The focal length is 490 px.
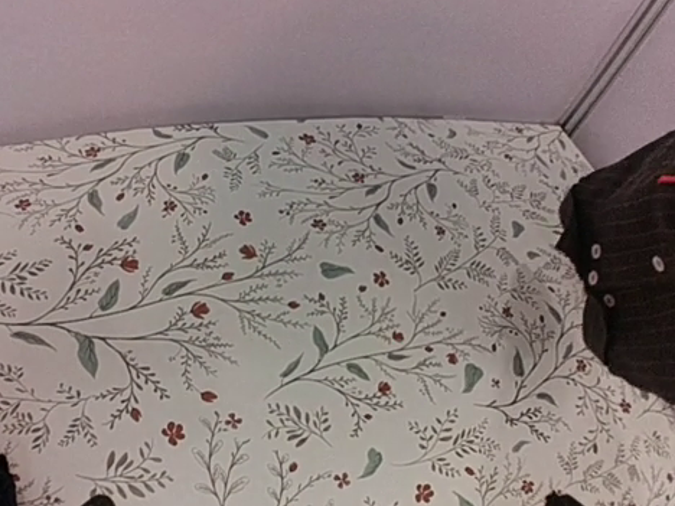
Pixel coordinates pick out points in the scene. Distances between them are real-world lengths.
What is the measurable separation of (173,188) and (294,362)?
8.14 inches

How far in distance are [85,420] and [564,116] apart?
868 mm

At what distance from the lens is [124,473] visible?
0.966ft

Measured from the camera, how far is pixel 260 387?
1.198ft

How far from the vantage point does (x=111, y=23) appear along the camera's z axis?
39.4 centimetres

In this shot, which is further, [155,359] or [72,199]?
[72,199]

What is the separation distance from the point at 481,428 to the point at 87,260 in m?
0.37

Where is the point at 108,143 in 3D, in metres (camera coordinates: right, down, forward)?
(-0.235, -0.116, 0.464)

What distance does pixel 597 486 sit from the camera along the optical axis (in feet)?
1.29

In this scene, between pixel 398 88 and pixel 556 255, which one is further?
pixel 398 88

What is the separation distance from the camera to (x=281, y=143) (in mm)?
536

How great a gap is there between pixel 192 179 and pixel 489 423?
363mm

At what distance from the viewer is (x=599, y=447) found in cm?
42.1

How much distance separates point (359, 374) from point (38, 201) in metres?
0.33

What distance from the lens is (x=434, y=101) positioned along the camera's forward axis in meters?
0.66

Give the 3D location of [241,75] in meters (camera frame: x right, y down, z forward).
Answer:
(-0.104, -0.194, 0.507)

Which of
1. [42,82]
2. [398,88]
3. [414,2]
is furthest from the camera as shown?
[398,88]

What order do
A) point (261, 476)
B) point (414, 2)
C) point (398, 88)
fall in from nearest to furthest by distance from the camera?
point (261, 476)
point (414, 2)
point (398, 88)

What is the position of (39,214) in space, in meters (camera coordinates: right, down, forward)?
(-0.271, -0.039, 0.392)

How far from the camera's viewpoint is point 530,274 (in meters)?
0.53

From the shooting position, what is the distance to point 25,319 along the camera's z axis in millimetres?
333

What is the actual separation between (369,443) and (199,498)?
0.14 m

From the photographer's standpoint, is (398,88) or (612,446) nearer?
(612,446)
